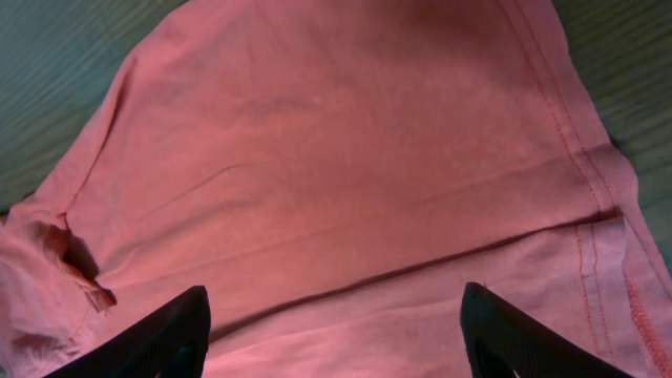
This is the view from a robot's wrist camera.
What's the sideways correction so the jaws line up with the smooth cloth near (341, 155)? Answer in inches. 0.2 inches right.
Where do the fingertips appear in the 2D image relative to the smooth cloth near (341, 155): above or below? Below.
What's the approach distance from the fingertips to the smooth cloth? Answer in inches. 5.3 inches.
